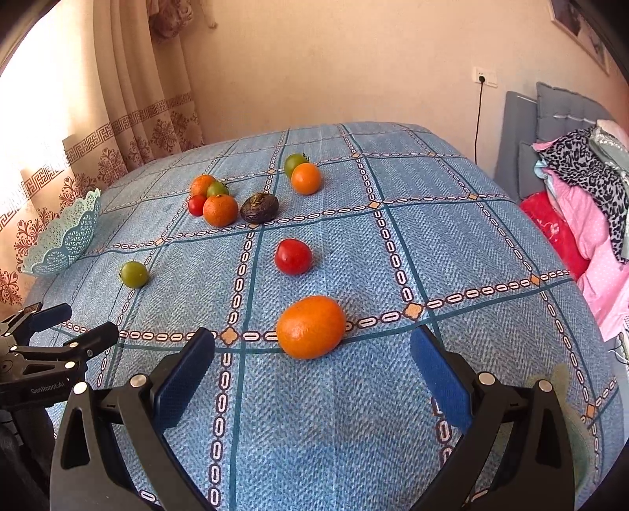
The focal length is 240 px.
Operator: camera frame is x right, y down, z forward. where is the dark avocado, in m?
Robot: (-0.053, -0.052, 0.237)
